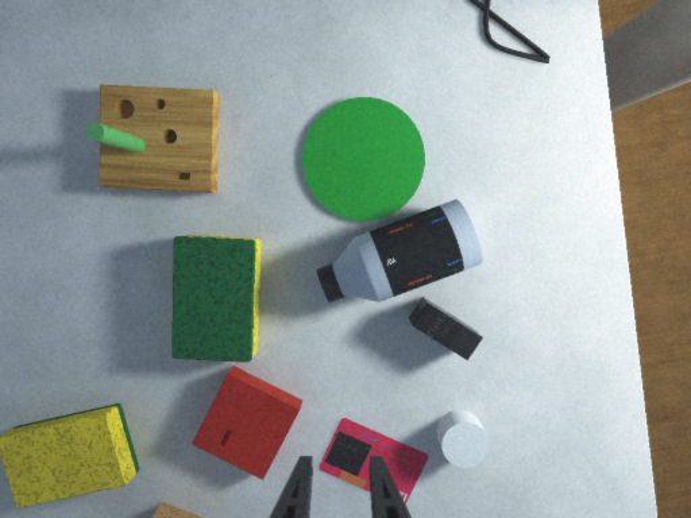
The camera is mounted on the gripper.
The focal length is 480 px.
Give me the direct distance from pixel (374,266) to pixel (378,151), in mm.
roughly 105mm

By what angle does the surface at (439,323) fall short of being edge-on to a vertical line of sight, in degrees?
roughly 90°

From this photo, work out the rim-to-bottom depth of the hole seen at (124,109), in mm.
roughly 11mm

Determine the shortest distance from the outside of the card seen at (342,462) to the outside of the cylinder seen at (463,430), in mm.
roughly 15mm

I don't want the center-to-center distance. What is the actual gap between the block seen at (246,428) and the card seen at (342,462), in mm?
roughly 38mm

